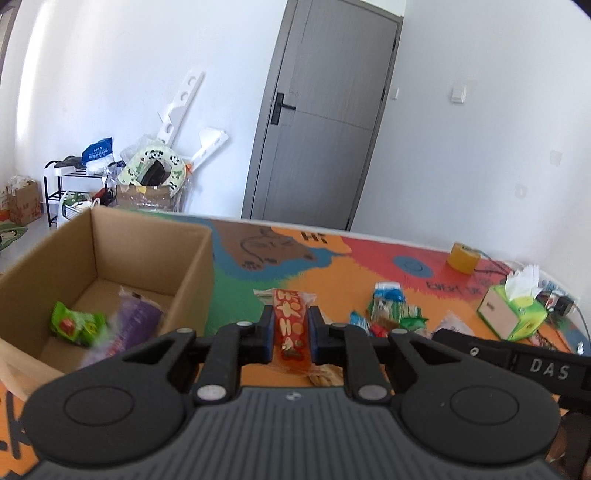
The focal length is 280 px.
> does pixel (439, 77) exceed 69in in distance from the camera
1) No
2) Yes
1)
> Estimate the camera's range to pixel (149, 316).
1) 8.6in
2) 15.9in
1)
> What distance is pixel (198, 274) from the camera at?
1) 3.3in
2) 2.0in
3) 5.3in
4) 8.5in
4)
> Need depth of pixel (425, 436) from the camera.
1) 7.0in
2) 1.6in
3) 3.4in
2)
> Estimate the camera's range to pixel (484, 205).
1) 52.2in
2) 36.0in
2)
